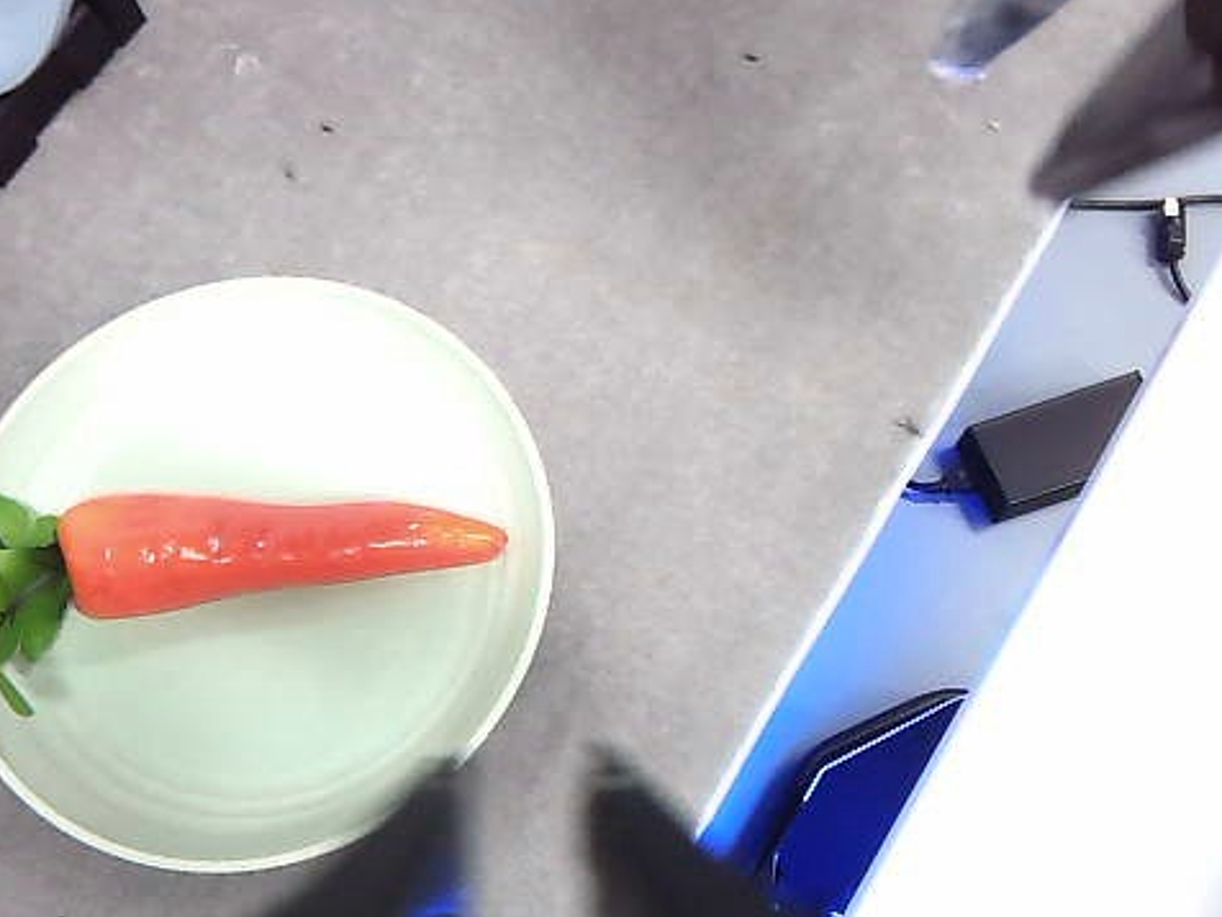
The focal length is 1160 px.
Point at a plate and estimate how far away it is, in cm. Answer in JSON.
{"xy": [250, 699], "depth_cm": 38.3}
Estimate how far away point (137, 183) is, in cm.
45.4
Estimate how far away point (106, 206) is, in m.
0.452
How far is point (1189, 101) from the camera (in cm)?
18.1
